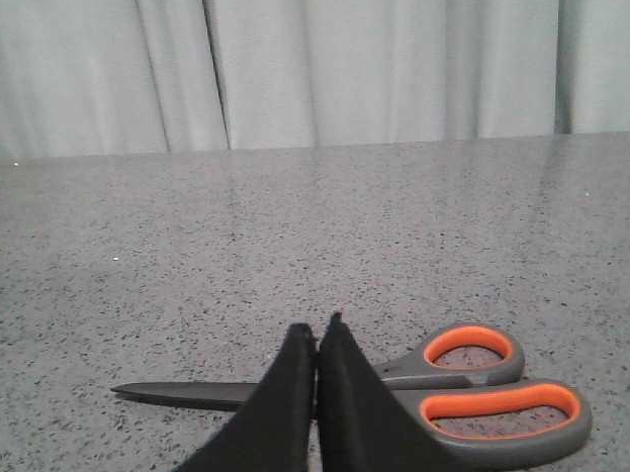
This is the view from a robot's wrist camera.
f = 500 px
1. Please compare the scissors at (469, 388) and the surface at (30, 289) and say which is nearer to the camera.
The scissors at (469, 388).
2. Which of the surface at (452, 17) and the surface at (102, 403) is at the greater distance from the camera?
The surface at (452, 17).
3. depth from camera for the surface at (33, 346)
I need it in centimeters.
26.5 centimeters.
